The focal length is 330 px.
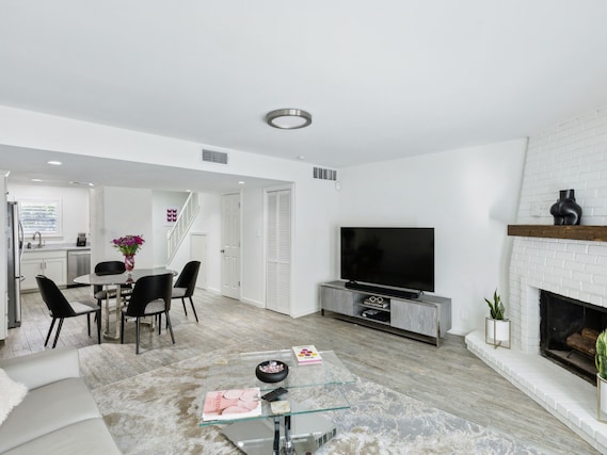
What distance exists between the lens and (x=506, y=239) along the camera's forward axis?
3.78m

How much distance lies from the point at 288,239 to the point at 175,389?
2742mm

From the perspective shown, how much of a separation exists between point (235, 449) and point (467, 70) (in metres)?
2.77

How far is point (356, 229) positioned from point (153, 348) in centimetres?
302

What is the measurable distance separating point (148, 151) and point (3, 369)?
2.13 m

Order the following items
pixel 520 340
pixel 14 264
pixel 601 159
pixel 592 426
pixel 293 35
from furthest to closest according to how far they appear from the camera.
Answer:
1. pixel 14 264
2. pixel 520 340
3. pixel 601 159
4. pixel 592 426
5. pixel 293 35

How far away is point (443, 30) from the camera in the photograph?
1.62m

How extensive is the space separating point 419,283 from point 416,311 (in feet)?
1.13

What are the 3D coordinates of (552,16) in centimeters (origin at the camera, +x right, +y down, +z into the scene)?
(113, -96, 153)

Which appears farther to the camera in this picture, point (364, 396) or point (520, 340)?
point (520, 340)

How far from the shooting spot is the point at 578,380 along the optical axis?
273 cm

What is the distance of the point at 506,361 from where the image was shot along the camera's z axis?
312cm

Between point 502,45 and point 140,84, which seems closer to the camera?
point 502,45

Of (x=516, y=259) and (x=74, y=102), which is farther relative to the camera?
(x=516, y=259)

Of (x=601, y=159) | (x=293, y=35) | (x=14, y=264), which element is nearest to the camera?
(x=293, y=35)

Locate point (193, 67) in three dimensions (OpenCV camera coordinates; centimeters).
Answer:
(-66, -95, 196)

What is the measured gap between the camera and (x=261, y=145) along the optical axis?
12.7 ft

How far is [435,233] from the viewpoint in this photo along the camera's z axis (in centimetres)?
439

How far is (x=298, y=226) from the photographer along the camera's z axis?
507 centimetres

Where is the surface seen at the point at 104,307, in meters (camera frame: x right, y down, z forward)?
(-3.31, 1.33, 5.44)

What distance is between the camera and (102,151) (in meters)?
3.03

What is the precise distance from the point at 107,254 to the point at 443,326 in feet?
17.7

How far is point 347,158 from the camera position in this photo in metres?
4.67
